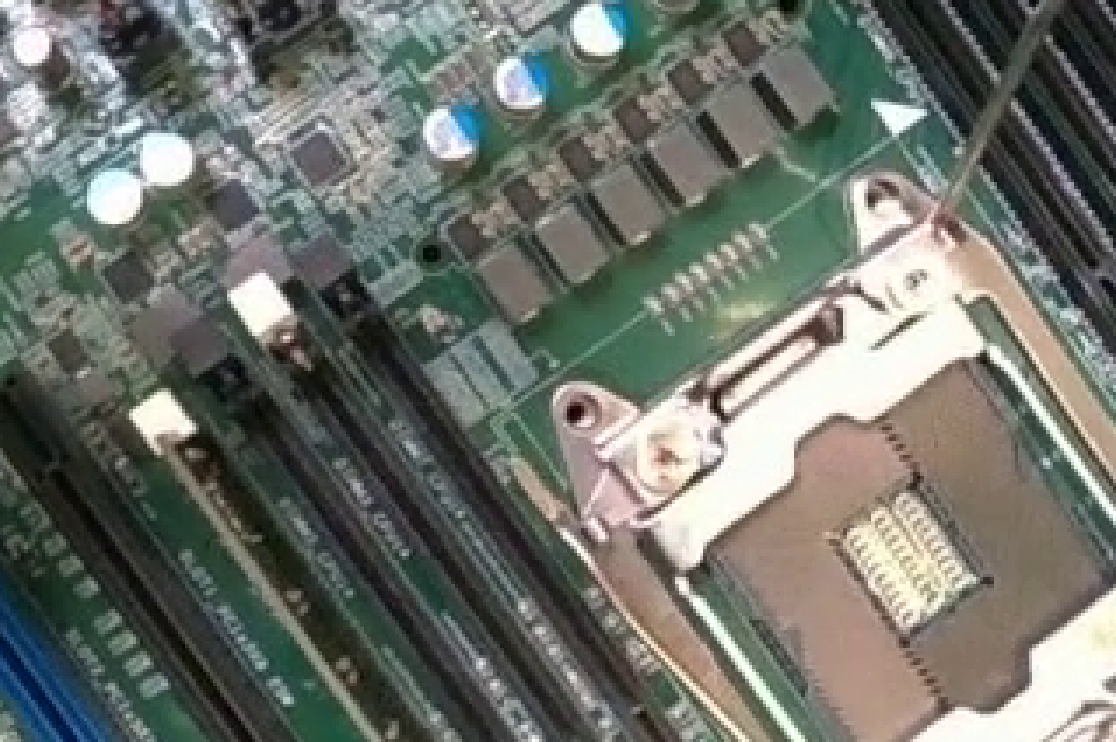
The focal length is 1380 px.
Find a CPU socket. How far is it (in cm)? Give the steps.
Position in the image: (886, 533)
Edges: (698, 702), (1103, 409)
Size in the image = √((1103 - 698)² + (702 - 409)²) = 500 px
Physical size ≈ 7.7 cm
Distance = focal length · physical size / size in the image = 1380 · 7.7 / 500 = 21.3 cm
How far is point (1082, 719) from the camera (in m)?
0.207
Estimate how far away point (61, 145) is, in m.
0.207
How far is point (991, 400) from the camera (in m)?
0.209
